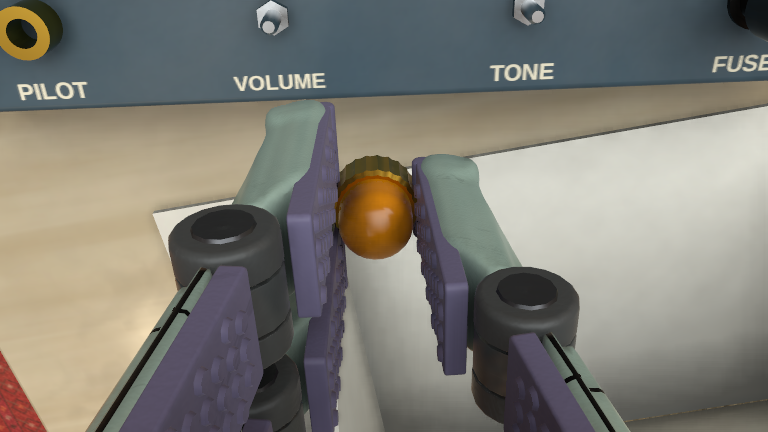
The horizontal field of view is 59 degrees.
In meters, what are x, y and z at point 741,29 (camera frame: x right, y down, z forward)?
(0.131, -0.068, 0.250)

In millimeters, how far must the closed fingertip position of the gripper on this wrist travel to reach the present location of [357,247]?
5

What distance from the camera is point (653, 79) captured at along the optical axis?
0.848ft

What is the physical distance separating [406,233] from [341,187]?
0.67 inches

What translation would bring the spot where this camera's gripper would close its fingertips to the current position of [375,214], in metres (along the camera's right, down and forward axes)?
(-0.001, -0.004, -0.001)

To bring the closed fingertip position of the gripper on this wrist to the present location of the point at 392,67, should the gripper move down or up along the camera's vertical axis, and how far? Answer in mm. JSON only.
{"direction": "up", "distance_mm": 59}

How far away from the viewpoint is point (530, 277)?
0.330 feet

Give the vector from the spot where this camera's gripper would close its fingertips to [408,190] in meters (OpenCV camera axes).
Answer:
(0.006, -0.009, 0.008)

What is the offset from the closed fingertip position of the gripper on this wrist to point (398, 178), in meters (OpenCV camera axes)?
(0.004, -0.012, 0.007)

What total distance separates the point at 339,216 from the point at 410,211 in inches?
0.56

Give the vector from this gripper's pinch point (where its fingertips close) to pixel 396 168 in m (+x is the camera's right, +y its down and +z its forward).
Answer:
(0.004, -0.014, 0.010)

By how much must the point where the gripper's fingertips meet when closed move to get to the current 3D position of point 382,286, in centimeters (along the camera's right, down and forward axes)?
(0.0, 3.3, 22.6)

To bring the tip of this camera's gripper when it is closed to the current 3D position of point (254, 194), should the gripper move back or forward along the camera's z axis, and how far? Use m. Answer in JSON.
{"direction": "back", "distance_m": 0.031}

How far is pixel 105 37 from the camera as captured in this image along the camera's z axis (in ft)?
0.798

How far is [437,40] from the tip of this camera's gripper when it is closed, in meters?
0.135

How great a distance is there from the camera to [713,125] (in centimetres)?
32.2

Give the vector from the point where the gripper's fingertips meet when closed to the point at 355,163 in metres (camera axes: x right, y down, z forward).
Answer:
(-0.005, -0.015, 0.011)

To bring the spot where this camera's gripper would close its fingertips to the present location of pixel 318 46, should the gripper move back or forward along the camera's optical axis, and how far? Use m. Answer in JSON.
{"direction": "forward", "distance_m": 0.115}

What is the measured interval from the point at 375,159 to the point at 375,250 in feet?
0.070

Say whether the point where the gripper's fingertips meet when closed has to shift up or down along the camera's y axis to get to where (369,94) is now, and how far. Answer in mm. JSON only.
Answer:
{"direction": "up", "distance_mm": 50}
